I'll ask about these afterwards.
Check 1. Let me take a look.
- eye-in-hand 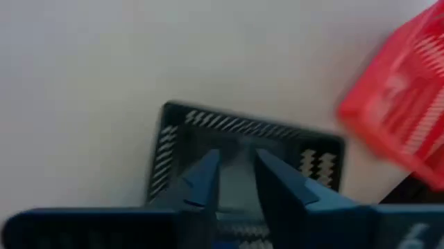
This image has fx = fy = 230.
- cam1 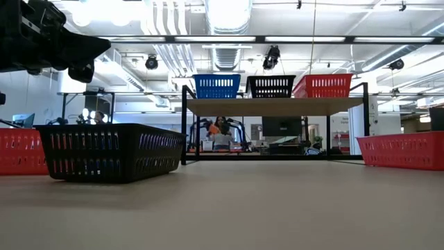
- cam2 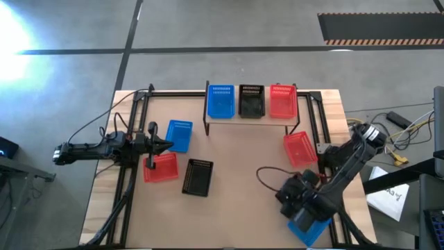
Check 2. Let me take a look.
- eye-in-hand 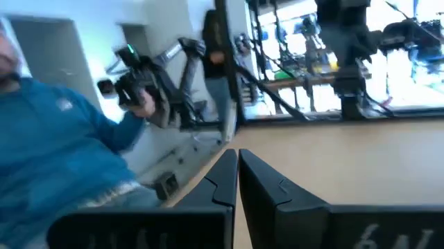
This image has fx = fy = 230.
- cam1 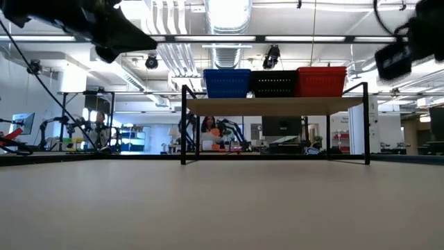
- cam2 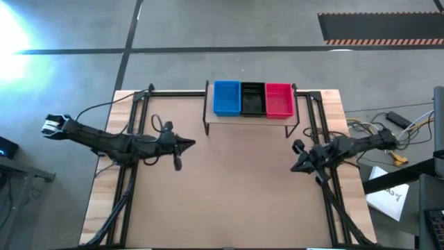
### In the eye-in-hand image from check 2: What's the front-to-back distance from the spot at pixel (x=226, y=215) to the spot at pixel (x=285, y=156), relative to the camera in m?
0.528 m more distance.

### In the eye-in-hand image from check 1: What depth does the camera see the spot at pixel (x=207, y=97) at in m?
0.220 m.

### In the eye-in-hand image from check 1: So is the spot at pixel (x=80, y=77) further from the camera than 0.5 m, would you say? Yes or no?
no

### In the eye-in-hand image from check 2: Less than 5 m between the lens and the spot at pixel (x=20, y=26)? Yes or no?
yes

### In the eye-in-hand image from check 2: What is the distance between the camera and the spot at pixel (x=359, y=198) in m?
0.363 m.

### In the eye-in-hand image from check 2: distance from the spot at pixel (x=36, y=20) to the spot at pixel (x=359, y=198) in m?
That's roughly 3.356 m.

